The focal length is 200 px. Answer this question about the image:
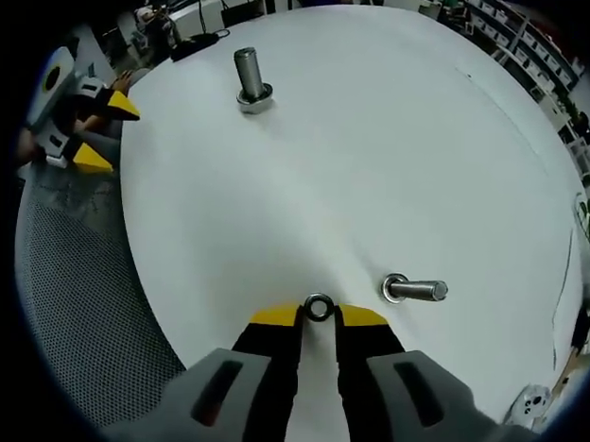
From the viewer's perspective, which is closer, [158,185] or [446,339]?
[446,339]

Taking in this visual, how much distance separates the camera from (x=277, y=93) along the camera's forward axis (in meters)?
0.185

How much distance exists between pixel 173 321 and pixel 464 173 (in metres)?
0.299

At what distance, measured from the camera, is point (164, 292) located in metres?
0.134

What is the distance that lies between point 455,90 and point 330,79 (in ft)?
0.683

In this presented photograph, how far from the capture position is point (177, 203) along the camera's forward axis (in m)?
0.156

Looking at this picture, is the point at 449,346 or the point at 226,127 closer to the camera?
the point at 449,346

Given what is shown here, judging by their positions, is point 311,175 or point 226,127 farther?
point 226,127

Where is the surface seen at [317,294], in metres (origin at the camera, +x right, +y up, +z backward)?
(0.014, -0.048, -0.124)

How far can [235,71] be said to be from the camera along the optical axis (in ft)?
0.698

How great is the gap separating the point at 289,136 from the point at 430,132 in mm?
145

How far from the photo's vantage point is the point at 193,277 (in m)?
0.136

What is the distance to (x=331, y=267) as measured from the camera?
12.9 centimetres

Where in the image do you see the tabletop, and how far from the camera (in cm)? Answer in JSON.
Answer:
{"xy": [373, 144], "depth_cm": 15.4}

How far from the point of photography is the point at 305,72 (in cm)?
19.6

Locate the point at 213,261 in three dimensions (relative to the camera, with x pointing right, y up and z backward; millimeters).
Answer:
(-61, -30, -138)

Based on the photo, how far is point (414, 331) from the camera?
10.9cm

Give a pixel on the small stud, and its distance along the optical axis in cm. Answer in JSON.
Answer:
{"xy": [414, 290], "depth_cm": 8.1}

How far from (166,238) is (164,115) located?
0.182 meters
